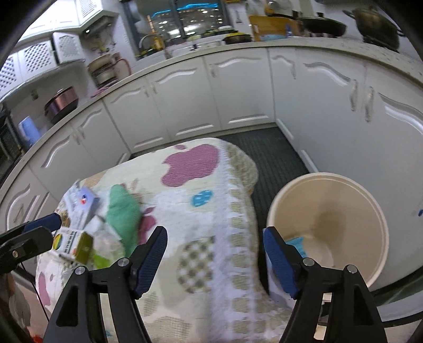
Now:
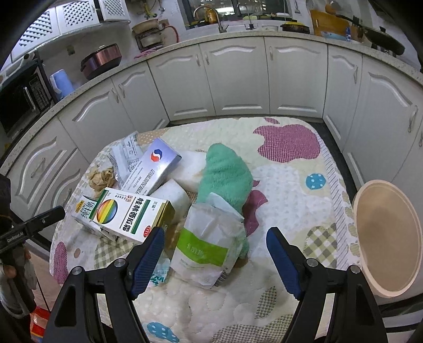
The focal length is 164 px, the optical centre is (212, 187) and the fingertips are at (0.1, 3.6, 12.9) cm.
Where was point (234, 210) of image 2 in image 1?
[115, 234]
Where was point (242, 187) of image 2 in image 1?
[127, 216]
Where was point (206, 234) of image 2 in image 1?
[99, 250]
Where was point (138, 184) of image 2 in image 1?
[77, 221]
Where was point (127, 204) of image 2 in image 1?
[66, 236]
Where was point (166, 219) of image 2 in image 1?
[87, 243]
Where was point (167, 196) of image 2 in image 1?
[90, 228]
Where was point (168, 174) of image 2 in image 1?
[94, 211]
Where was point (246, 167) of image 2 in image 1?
[134, 199]
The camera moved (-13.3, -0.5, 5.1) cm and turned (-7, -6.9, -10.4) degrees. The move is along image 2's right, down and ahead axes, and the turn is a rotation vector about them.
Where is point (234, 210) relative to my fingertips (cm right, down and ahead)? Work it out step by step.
In image 1: (115, 234)
Lens distortion: too large to triangulate
Depth ~ 14.9 cm
Right of the camera = (x - centre x) * depth / focal length = (234 - 212) * 14.9 / 164 = 2.0 cm
Down from the camera = (y - centre y) * depth / focal length = (210 - 187) * 14.9 / 164 = 2.1 cm
Offset = (right, down, depth) - fingertips = (2.0, 2.1, 14.9) - (0.1, 3.6, 12.9) = (1.9, -1.5, 2.0) cm
Would closing now pinch that exact spot? no
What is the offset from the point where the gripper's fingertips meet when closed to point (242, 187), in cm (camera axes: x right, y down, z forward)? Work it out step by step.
In image 1: (127, 216)
Lens distortion: too large to triangulate
Depth ~ 17.6 cm
Right of the camera = (x - centre x) * depth / focal length = (242 - 212) * 17.6 / 164 = 3.2 cm
Down from the camera = (y - centre y) * depth / focal length = (187 - 187) * 17.6 / 164 = 0.0 cm
Offset = (right, down, depth) - fingertips = (3.2, 0.0, 17.6) - (0.1, 3.6, 12.9) = (3.1, -3.6, 4.7) cm
Would closing now pinch that exact spot? no
